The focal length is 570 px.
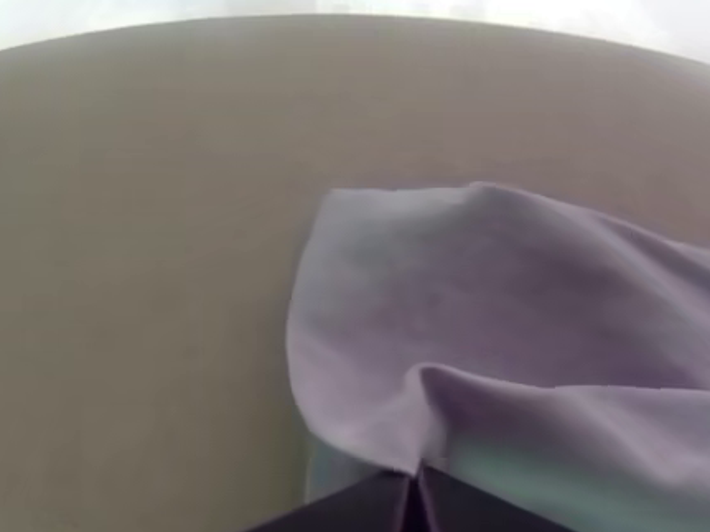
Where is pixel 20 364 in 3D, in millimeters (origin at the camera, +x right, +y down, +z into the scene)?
(-109, 28, 159)

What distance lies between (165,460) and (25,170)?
150mm

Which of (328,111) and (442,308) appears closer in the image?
(442,308)

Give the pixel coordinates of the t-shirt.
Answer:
(682, 455)

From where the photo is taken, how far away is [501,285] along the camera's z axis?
16.7cm

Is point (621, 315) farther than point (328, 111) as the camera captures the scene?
No

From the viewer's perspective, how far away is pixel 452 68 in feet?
0.872

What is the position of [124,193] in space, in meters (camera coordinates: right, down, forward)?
(-0.089, -0.029, 0.205)

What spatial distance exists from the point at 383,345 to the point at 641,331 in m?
0.078

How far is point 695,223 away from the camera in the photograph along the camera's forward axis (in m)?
0.210

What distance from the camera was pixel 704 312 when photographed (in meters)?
0.168

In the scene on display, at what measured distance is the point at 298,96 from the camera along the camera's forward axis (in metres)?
0.245

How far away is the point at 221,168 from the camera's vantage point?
214 millimetres

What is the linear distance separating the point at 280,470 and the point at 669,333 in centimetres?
12.1

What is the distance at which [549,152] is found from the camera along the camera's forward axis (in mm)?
229

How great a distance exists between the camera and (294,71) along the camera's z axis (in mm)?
258

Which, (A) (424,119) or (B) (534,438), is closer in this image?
(B) (534,438)

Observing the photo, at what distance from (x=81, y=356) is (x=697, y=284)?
0.208 meters
